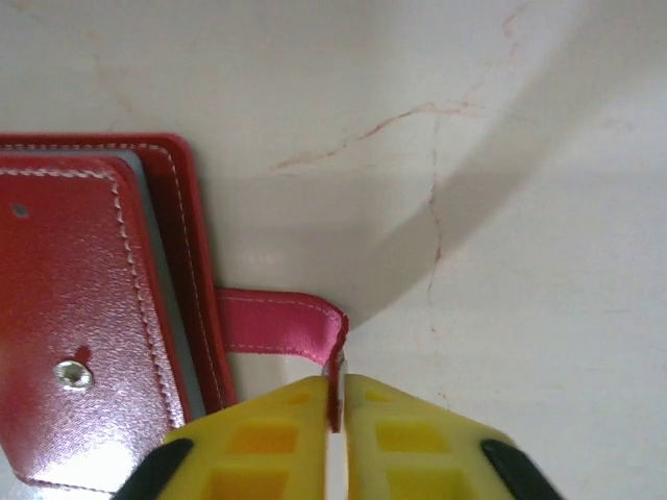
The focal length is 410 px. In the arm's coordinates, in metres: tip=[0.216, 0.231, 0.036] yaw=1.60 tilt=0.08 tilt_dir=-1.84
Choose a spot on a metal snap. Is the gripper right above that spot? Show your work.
Metal snap: pixel (73, 375)
Spot straight below the gripper: (342, 346)
Gap right in the image ≈ -0.068 m
Gap up in the image ≈ -0.003 m
Image right, in the arm's axes = (cos(yaw), sin(yaw)) = (cos(1.60), sin(1.60)) = (-0.029, 1.000)
Image up, in the arm's axes = (-sin(yaw), cos(yaw)) = (-1.000, -0.029)
Move = gap right · image right + gap up · image up = -0.068 · (-0.029, 1.000) + (-0.003) · (-1.000, -0.029) = (0.005, -0.068) m
Target = tip + move = (0.216, 0.231) + (0.005, -0.068) = (0.221, 0.163) m
Distance to move = √(0.005² + (-0.068)²) = 0.068 m
Lined up (within 0.02 m)? 0.068 ≥ 0.02, so no
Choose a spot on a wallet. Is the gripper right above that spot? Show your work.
Wallet: pixel (117, 341)
Spot straight below the gripper: (342, 346)
Gap right in the image ≈ -0.053 m
Gap up in the image ≈ 0.010 m
Image right, in the arm's axes = (cos(yaw), sin(yaw)) = (cos(1.60), sin(1.60)) = (-0.029, 1.000)
Image up, in the arm's axes = (-sin(yaw), cos(yaw)) = (-1.000, -0.029)
Move = gap right · image right + gap up · image up = -0.053 · (-0.029, 1.000) + 0.010 · (-1.000, -0.029) = (-0.008, -0.053) m
Target = tip + move = (0.216, 0.231) + (-0.008, -0.053) = (0.208, 0.178) m
Distance to move = √((-0.008)² + (-0.053)²) = 0.054 m
Lined up (within 0.02 m)? 0.054 ≥ 0.02, so no
